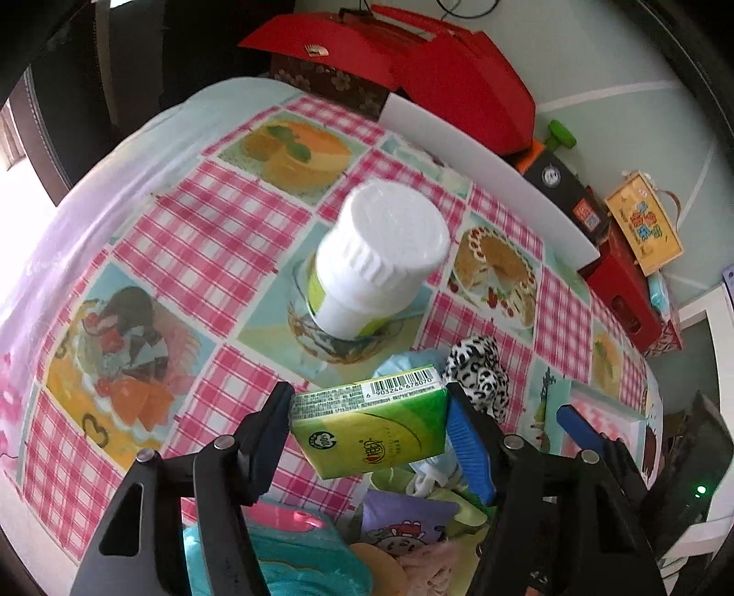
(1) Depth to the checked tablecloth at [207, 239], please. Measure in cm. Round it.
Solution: The z-distance from the camera to the checked tablecloth at [207, 239] is 18 cm.
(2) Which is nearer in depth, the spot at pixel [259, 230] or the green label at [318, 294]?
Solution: Of the spot at pixel [259, 230] and the green label at [318, 294], nearest the camera position is the green label at [318, 294].
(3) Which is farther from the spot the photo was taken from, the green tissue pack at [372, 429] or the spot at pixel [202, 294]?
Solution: Of the green tissue pack at [372, 429] and the spot at pixel [202, 294], the more remote from the camera is the spot at pixel [202, 294].
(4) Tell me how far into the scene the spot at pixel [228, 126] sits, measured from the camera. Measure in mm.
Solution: Along the camera's viewing axis, the spot at pixel [228, 126] is 224 mm out.
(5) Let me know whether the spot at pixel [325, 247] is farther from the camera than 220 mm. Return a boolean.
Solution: False
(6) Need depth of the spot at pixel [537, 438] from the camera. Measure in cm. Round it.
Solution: Seen from the camera, the spot at pixel [537, 438] lies at a depth of 22 cm.
